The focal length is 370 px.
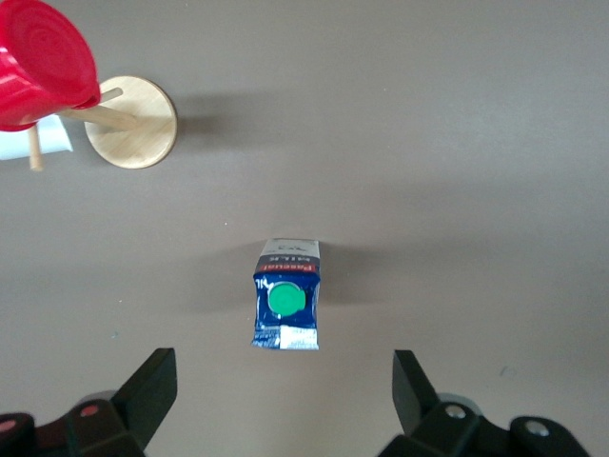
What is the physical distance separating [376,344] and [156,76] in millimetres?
513

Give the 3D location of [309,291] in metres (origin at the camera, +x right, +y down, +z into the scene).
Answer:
(0.002, 0.059, 0.371)

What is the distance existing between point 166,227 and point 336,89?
12.47 inches

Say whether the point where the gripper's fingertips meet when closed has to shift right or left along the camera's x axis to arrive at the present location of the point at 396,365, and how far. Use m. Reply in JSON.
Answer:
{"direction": "right", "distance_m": 0.046}

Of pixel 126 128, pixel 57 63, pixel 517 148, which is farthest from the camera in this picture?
pixel 517 148

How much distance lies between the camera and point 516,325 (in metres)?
0.584

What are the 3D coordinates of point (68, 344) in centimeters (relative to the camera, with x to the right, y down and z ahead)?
(-37.8, 17.7, 57.9)

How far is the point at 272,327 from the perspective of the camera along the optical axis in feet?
1.205

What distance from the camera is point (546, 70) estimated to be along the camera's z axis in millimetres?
515

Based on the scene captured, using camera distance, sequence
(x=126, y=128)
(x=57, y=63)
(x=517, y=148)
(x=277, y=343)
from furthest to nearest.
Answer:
(x=517, y=148), (x=126, y=128), (x=277, y=343), (x=57, y=63)

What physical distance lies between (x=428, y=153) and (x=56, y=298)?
1.984 ft

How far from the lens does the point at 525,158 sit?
53.6 cm

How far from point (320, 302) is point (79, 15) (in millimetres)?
522

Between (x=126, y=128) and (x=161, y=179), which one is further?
(x=161, y=179)

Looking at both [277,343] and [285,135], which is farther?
[285,135]

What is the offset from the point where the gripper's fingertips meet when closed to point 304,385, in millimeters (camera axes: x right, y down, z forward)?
(6, 186, 434)

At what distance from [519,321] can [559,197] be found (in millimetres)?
201

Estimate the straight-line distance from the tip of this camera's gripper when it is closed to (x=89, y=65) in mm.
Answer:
254

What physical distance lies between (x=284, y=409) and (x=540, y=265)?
1.534 feet

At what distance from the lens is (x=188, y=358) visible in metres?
0.586

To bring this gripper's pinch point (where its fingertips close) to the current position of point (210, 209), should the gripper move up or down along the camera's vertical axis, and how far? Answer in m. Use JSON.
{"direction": "up", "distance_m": 0.096}

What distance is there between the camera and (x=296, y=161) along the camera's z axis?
1.747 feet

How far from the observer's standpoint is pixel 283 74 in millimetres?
511

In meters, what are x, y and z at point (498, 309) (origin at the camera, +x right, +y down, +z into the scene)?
(0.301, 0.122, 0.578)

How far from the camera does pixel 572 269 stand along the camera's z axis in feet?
1.865

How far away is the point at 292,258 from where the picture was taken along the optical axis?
0.423 m

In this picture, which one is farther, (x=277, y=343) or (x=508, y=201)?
(x=508, y=201)
